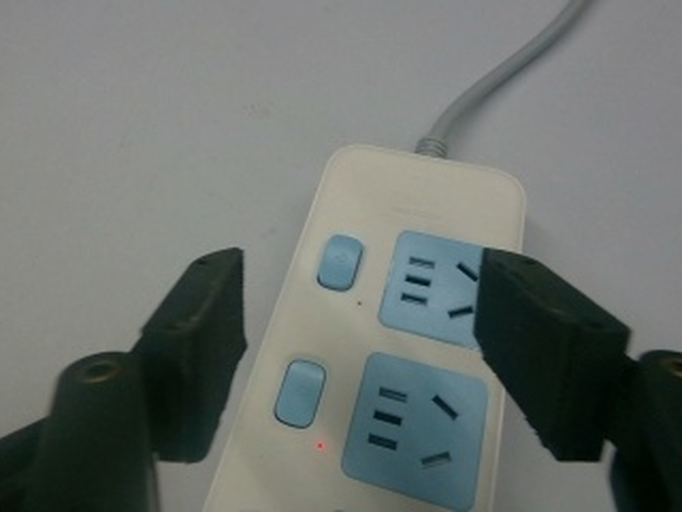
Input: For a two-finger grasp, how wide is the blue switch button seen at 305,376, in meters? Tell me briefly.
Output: Looks like 0.01 m.
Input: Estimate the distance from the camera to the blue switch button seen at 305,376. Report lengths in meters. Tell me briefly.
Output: Depth: 0.13 m.
